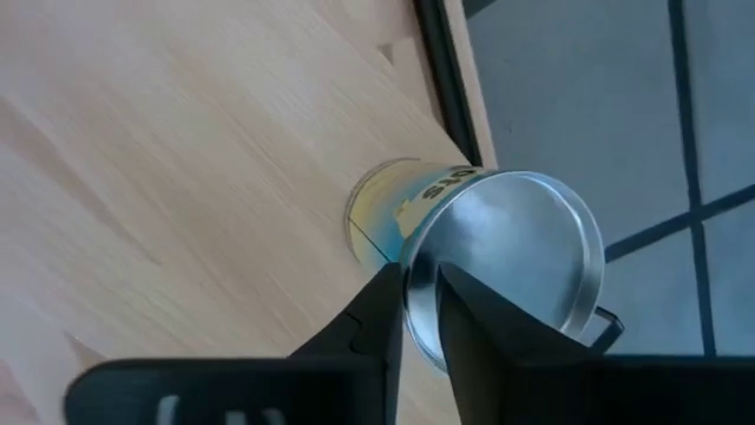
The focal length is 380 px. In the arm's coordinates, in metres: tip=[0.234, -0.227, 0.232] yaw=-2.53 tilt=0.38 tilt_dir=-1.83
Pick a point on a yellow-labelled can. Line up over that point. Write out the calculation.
Yellow-labelled can: at (472, 224)
Spot straight below the gripper: (373, 246)
Gap right in the image ≈ 0.017 m
Gap up in the image ≈ 0.015 m
Image right, in the arm's axes = (cos(yaw), sin(yaw)) = (cos(-2.53), sin(-2.53)) = (-0.819, -0.574)
Image up, in the arm's axes = (-sin(yaw), cos(yaw)) = (0.574, -0.819)
Move = gap right × image right + gap up × image up = 0.017 × (-0.819, -0.574) + 0.015 × (0.574, -0.819) = (-0.005, -0.022) m
New position = tip + move = (0.234, -0.227) + (-0.005, -0.022) = (0.229, -0.249) m
Distance to move = √((-0.005)² + (-0.022)²) = 0.023 m
Lined up already (within 0.02 m)? 0.023 ≥ 0.02, so no
